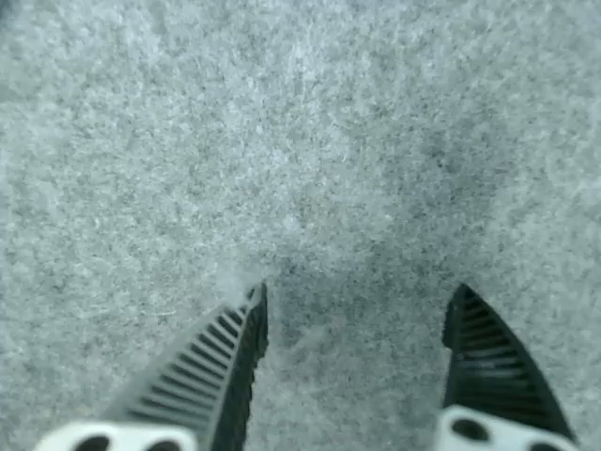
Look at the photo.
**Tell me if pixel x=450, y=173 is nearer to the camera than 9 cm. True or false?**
False.

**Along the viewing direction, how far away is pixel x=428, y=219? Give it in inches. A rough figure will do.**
The distance from the camera to pixel x=428, y=219 is 6 in.

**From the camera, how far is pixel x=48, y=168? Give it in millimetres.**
The camera sees pixel x=48, y=168 at a depth of 131 mm.

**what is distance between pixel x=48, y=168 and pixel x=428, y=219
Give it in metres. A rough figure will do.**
In the real scene, pixel x=48, y=168 and pixel x=428, y=219 are separated by 0.13 m, point to point.

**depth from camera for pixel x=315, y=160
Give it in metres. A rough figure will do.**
Pixel x=315, y=160 lies at roughly 0.14 m from the camera.

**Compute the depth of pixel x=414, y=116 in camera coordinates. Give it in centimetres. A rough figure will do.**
The depth of pixel x=414, y=116 is 14 cm.

